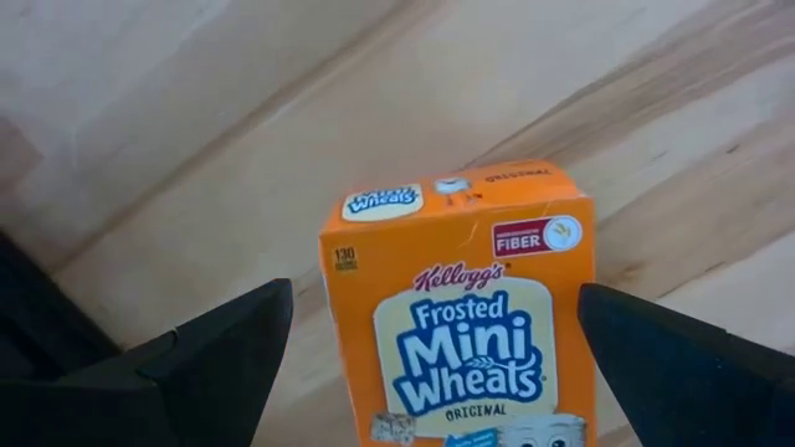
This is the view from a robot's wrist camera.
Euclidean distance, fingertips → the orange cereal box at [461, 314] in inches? From the fingertips, the distance to the orange cereal box at [461, 314] comes to 0.3 inches.
